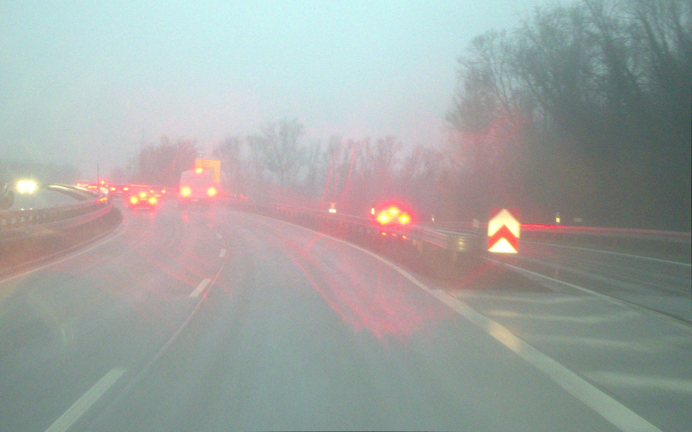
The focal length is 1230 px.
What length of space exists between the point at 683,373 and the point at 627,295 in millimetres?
10940

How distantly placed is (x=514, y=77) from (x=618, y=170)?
92.8 inches

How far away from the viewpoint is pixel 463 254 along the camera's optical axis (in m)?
21.2

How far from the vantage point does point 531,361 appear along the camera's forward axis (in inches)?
824

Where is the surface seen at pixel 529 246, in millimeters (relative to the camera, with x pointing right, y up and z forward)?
(3179, -597, 21057)

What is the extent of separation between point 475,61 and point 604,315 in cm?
479

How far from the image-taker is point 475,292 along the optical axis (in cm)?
2112

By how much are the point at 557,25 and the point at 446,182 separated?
3216 millimetres

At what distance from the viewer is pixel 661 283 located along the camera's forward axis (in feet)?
68.2

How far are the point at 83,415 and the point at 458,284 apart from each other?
1308 centimetres

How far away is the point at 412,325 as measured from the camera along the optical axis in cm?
2116

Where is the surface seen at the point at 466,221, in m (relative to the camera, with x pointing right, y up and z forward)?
(2.10, -0.17, 21.17)

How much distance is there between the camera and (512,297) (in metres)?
21.1

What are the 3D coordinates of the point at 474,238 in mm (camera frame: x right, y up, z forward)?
(2244, -454, 21102)

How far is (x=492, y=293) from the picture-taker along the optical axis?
21070 mm

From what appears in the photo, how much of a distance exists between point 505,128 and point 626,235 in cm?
271

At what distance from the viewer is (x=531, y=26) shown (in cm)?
2081

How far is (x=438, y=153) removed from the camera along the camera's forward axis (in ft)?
69.5
